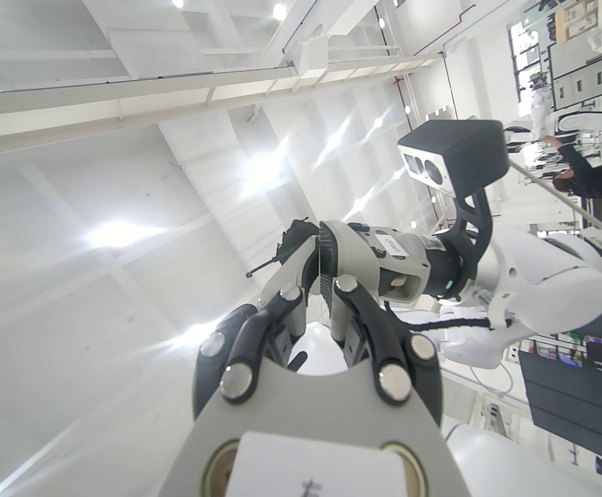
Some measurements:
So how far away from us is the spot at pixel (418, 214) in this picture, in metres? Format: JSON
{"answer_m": 6.177}
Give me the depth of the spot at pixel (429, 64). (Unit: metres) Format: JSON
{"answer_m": 5.458}
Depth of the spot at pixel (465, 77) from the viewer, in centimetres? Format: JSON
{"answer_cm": 510.8}
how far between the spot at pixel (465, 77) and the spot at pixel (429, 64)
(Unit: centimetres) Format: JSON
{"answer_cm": 98.5}
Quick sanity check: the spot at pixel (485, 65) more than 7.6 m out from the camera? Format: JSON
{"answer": false}
